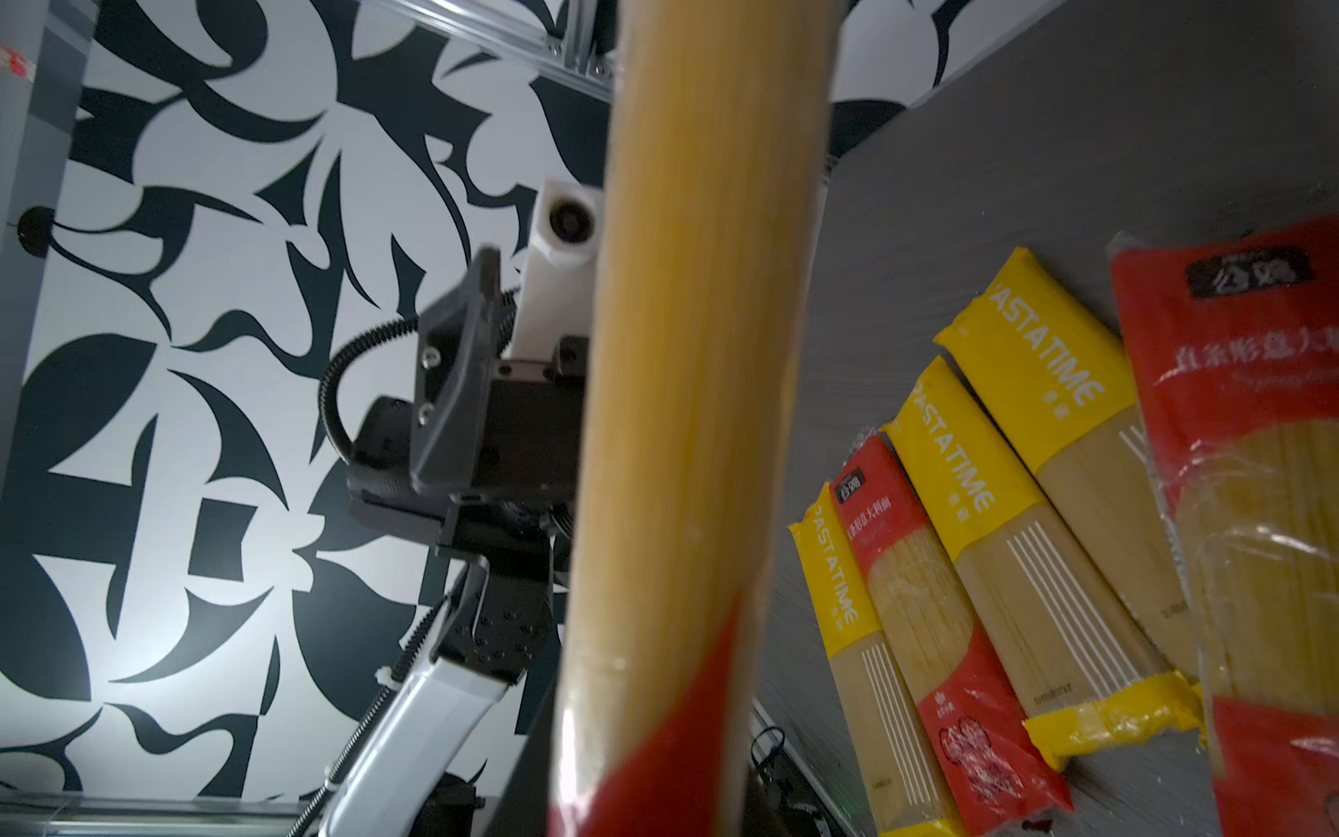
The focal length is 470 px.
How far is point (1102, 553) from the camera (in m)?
0.283
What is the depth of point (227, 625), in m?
0.607
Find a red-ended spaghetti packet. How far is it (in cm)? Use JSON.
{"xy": [1006, 786], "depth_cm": 30.5}
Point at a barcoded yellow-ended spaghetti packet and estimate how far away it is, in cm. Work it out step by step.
Position in the image: (1043, 361)
Edges: (988, 288), (1092, 429)
Size in the image = √((1092 - 988)² + (429 - 288)²) = 175 px
Real size ≈ 13.2 cm
Distance from the camera = focal length × real size / size in the image = 470 × 13.2 / 175 = 35.5 cm
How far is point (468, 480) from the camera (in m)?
0.174
